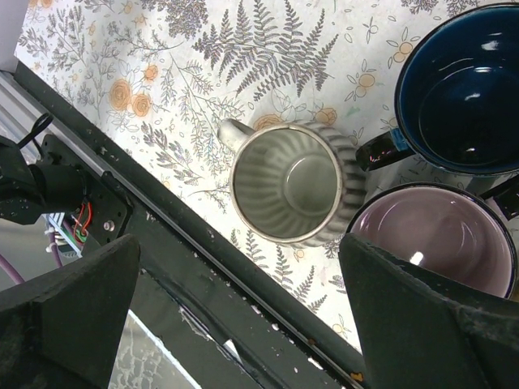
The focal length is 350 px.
Is the navy cup at (x=489, y=87) on the gripper's right or left side? Answer: Right.
I need the approach-axis distance from the fingertips to the navy cup at (x=489, y=87). In meters, please. Answer: 0.134 meters.
distance gripper fingertips→the ribbed grey-white mug at (x=298, y=190)? In meters, please. Answer: 0.179 meters.
